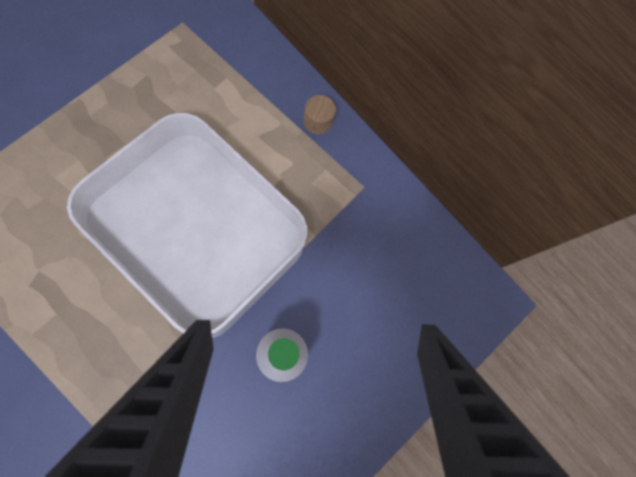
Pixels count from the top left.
wrist-cam TCP alignment to the bottle ... 35 mm to the left, 181 mm down
fingertips to pixel (132,373) ... 219 mm to the left, 272 mm down, 247 mm forward
TCP approach distance the bottle ... 182 mm
remaining stroke from the gripper tips to pixel (339,258) ... 373 mm
the bin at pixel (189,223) lateral displacement relative to the gripper ... 170 mm to the left
L/R of pixel (339,258) w.r.t. gripper ... right
TCP advance needed to reach the bin ... 380 mm
